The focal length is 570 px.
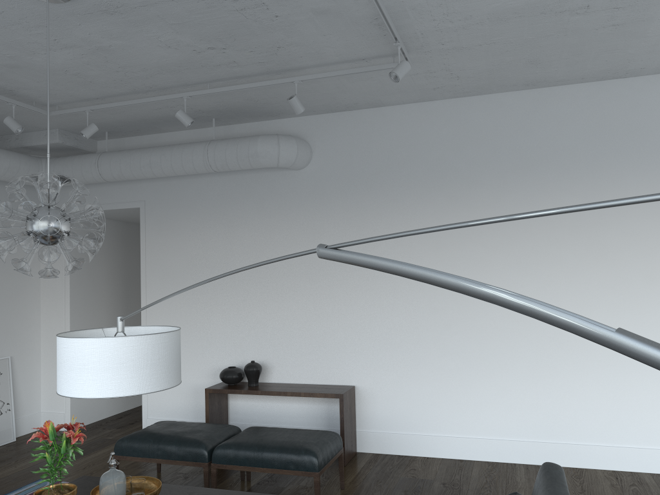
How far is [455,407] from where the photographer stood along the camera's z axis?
5080mm

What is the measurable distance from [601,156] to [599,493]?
265cm

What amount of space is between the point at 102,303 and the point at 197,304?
173 cm

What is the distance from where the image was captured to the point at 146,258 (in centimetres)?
613

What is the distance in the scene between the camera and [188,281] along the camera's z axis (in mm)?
5966

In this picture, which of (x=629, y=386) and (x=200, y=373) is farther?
(x=200, y=373)

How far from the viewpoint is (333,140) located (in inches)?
218

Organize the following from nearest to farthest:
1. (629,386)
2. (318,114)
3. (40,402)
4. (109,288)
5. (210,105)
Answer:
(629,386)
(210,105)
(318,114)
(40,402)
(109,288)

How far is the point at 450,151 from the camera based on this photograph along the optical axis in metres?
5.18

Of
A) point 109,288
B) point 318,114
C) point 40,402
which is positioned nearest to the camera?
point 318,114

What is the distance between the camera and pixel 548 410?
4.84m

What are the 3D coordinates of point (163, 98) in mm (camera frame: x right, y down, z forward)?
(-1378, -1234, 4729)

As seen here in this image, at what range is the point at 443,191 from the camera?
5.18 metres

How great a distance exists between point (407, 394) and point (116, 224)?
4298 millimetres

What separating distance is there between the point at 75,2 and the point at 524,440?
464 cm

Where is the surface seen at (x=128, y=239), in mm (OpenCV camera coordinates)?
(-2629, -105, 7460)

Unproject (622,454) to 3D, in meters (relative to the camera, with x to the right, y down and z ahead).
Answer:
(2.37, 1.68, 4.64)

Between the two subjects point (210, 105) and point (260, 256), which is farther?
point (260, 256)

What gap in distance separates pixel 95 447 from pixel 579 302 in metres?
4.78

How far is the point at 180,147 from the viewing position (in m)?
5.57

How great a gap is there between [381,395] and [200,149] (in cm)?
288

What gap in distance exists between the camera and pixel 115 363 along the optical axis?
6.26 feet

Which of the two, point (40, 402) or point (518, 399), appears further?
point (40, 402)
